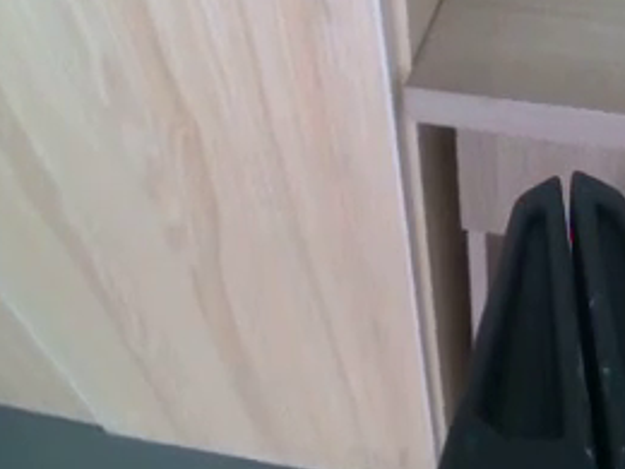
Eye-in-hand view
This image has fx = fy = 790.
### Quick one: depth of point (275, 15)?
Point (275, 15) sits about 44.0 cm away.

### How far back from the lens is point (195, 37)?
Point (195, 37) sits about 47.1 cm away.

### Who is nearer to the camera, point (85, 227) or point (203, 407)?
Point (85, 227), it seems.

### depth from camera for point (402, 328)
Point (402, 328) sits about 60.7 cm away.

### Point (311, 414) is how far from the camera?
I'd say 74.7 cm.

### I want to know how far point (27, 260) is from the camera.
70.4 cm.

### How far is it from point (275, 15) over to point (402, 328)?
About 26.5 cm.

